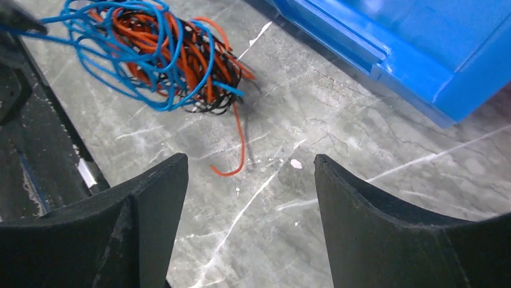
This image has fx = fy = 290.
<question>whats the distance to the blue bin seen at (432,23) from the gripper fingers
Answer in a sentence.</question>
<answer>The straight-line distance between the gripper tips and the blue bin is 13.2 cm.</answer>
